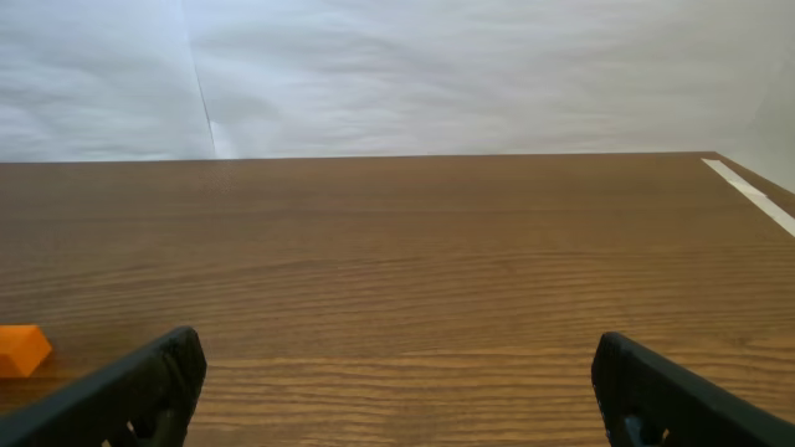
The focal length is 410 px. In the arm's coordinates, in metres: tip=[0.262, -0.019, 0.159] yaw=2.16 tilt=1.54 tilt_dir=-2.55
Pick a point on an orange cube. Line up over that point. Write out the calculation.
Orange cube: pixel (26, 348)
Going straight down, the gripper lands: below the picture
Offset right in the picture ≈ -0.270 m
Offset up in the picture ≈ 0.135 m
Picture right, in the arm's axes = (cos(yaw), sin(yaw)) = (cos(2.16), sin(2.16)) = (-0.556, 0.831)
Picture up, in the arm's axes = (-sin(yaw), cos(yaw)) = (-0.831, -0.556)
Move = offset right × picture right + offset up × picture up = -0.270 × (-0.556, 0.831) + 0.135 × (-0.831, -0.556) = (0.038, -0.299) m
Goal = tip + move = (0.262, -0.019) + (0.038, -0.299) = (0.300, -0.318) m
Distance to move = √(0.038² + (-0.299)²) = 0.301 m
Already lined up (within 0.02 m)? 0.301 ≥ 0.02, so no
